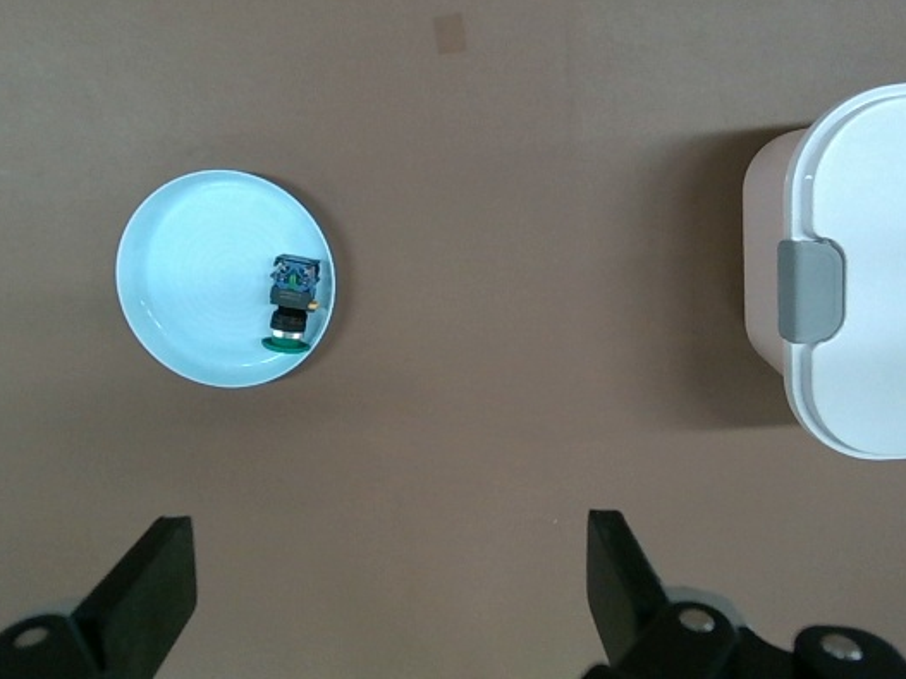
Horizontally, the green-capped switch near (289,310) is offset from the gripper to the left.
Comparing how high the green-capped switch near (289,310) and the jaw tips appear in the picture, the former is higher.
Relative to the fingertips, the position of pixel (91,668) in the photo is lower.
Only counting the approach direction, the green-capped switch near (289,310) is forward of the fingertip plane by 38.1 cm.
